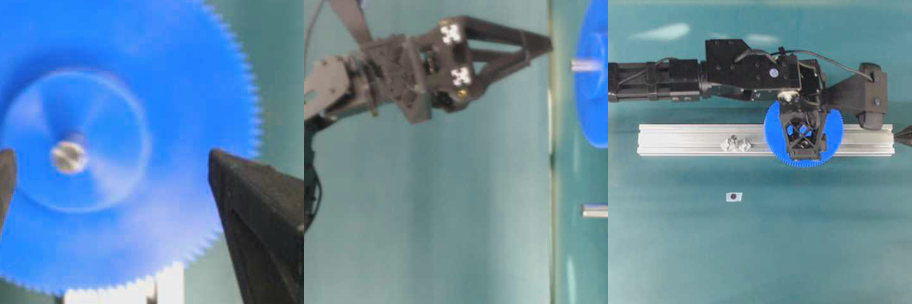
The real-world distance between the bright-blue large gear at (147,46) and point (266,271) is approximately 11.8 cm.
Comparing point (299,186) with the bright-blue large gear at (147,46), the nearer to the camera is point (299,186).
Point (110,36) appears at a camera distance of 21.9 cm.
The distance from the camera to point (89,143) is 22.1 cm.
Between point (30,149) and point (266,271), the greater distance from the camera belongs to point (30,149).
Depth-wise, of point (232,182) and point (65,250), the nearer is point (232,182).
